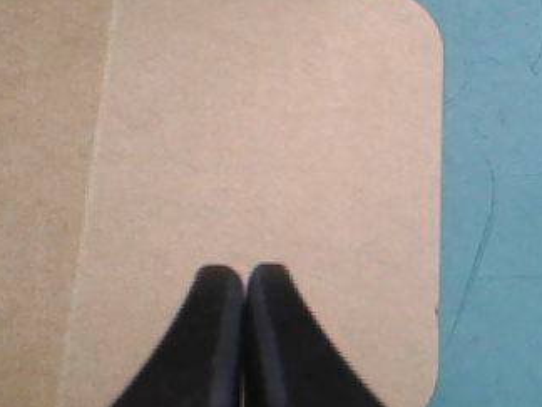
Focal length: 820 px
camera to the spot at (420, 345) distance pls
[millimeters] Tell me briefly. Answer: The estimated depth of the spot at (420, 345) from the camera is 224mm.
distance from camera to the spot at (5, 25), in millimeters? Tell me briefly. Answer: In camera coordinates, the spot at (5, 25) has a depth of 240mm.
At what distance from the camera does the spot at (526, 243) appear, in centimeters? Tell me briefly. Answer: In camera coordinates, the spot at (526, 243) has a depth of 23.0cm.
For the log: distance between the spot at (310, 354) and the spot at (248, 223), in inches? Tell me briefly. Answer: A straight line from the spot at (310, 354) to the spot at (248, 223) would be 5.3in long.
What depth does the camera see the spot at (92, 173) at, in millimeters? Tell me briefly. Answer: In this image, the depth of the spot at (92, 173) is roughly 231mm.
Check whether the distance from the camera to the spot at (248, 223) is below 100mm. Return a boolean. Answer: False
